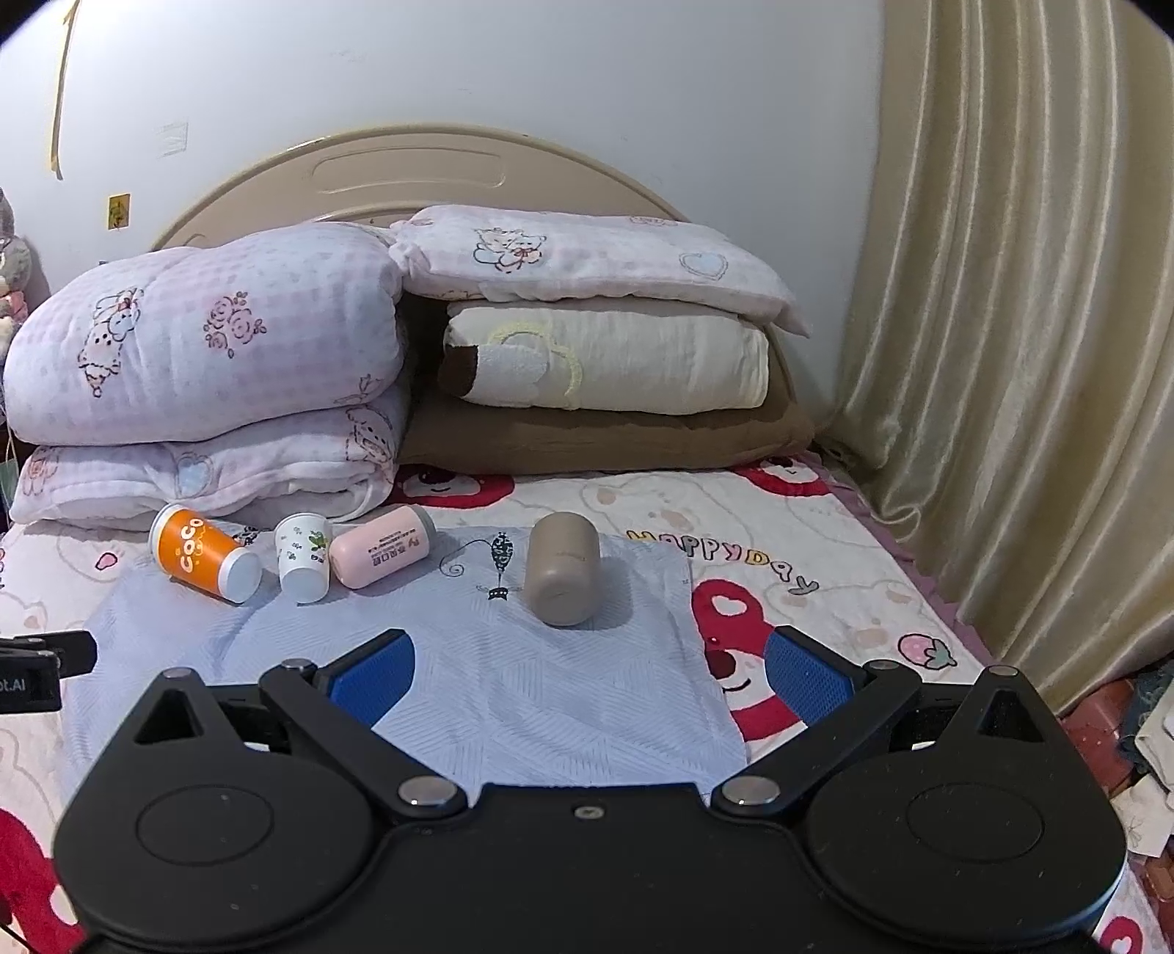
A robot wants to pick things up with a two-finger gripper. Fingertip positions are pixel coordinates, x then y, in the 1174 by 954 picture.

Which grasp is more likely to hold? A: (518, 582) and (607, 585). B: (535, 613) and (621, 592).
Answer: A

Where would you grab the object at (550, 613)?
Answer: [[518, 564], [606, 568]]

